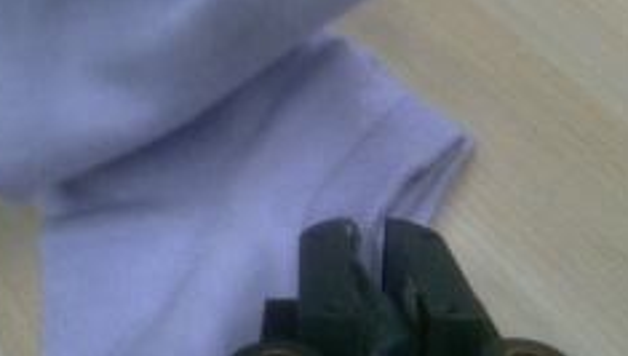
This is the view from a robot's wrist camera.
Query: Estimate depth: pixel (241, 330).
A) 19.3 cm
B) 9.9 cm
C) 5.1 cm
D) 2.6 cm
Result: B
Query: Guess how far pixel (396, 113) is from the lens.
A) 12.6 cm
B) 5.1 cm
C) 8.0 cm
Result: A
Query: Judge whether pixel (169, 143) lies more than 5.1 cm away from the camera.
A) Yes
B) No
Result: A
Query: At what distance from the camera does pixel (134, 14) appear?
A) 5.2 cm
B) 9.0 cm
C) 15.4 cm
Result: B
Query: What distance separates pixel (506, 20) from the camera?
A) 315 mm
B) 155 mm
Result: B
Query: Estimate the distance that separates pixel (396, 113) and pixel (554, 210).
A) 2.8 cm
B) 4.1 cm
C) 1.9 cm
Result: B
